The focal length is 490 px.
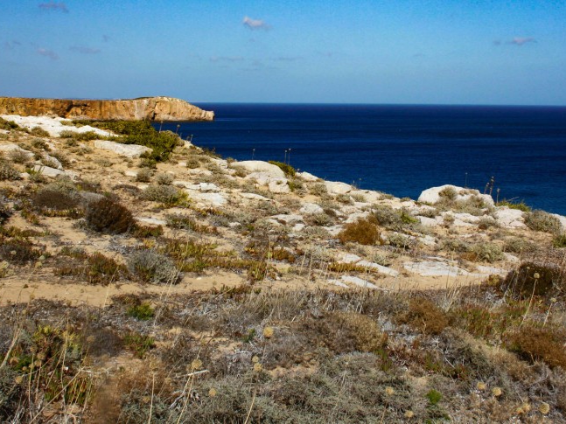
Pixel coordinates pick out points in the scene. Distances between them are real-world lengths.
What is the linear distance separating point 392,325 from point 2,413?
4.73 metres

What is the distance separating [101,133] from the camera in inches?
982

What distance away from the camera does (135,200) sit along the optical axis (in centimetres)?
1535

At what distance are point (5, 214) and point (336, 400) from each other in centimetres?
973

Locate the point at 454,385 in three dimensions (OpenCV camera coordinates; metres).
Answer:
(1.96, 1.98, 5.49)

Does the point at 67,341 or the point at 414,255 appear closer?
the point at 67,341

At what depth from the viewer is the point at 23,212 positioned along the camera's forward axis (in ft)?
39.5

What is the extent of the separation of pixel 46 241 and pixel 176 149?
49.7ft

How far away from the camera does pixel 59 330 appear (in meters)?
5.98

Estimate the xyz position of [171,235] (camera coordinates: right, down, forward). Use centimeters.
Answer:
(-260, 56, 1197)

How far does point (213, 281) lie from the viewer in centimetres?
914

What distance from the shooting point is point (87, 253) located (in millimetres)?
9912

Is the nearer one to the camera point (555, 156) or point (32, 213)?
point (32, 213)

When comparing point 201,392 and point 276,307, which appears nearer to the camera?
point 201,392

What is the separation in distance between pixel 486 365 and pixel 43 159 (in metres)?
16.6

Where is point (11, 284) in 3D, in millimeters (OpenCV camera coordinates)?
(-4155, 1121, 8013)

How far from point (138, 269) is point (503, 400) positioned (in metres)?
6.27

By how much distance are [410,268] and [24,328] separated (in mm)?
7711

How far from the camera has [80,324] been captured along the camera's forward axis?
21.3ft

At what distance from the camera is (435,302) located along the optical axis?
26.1 feet

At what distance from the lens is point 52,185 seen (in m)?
14.6

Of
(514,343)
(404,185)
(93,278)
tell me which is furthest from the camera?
(404,185)

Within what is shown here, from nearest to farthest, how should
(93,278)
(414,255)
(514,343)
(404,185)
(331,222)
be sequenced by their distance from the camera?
(514,343), (93,278), (414,255), (331,222), (404,185)
